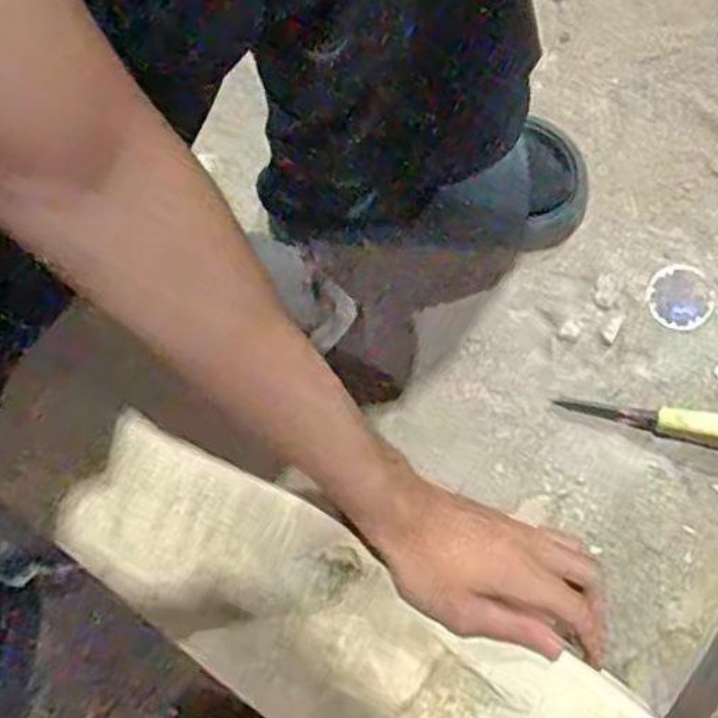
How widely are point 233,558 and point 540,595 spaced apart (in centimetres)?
19.4

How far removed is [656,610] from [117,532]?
389 mm

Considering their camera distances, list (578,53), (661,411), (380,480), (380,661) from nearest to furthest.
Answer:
(380,480)
(380,661)
(661,411)
(578,53)

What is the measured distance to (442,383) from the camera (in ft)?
2.170

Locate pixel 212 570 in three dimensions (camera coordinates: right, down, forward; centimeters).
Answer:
(-8.9, 13.0, 54.3)

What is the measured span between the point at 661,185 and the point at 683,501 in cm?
26.2

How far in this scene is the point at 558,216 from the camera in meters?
0.641

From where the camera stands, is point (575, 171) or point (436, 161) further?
point (575, 171)

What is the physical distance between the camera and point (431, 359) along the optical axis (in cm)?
66.5

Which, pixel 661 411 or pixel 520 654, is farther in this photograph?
pixel 661 411

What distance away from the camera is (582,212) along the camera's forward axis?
65.3cm

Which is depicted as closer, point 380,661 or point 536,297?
point 380,661

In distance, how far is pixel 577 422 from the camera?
0.646m

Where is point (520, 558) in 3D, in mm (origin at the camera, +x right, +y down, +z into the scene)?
(99, 119, 493)

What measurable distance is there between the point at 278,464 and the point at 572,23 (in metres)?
0.463

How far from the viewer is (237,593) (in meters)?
0.540

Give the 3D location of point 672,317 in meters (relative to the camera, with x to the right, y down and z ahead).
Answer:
(0.259, -0.034, 0.642)

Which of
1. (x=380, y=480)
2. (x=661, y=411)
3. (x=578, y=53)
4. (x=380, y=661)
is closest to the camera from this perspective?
(x=380, y=480)

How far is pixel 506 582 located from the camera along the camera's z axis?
1.606 ft

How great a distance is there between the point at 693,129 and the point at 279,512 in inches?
18.30

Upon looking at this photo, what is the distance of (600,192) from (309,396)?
0.362 m

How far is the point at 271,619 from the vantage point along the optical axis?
53.4 cm

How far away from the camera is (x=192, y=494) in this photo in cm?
55.0
